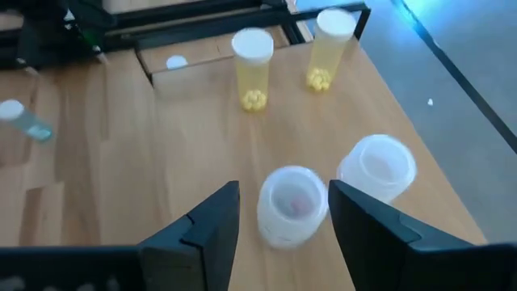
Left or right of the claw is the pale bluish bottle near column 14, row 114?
left

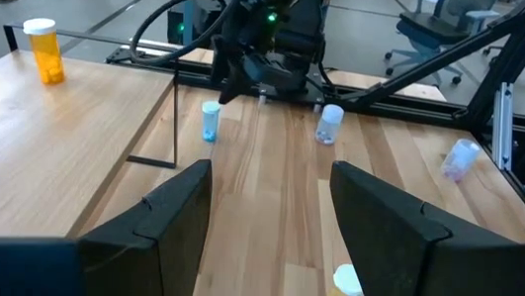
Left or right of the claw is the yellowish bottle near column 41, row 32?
left

